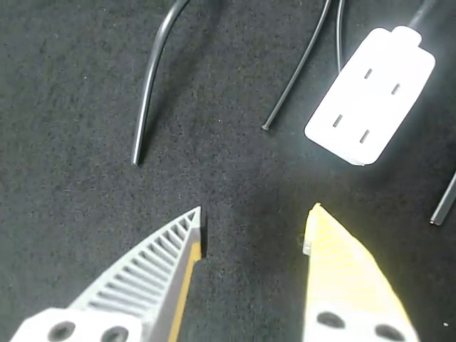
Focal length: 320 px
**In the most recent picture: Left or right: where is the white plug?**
right

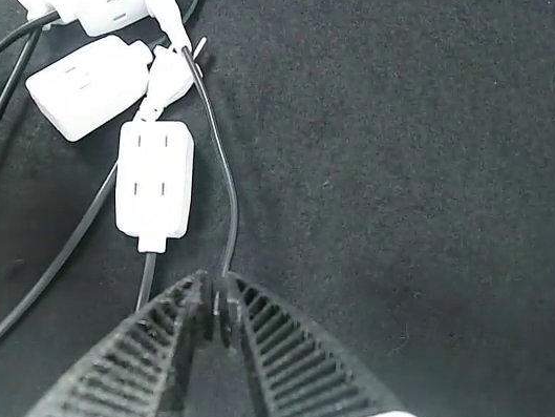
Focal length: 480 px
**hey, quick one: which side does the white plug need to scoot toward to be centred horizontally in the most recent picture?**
right

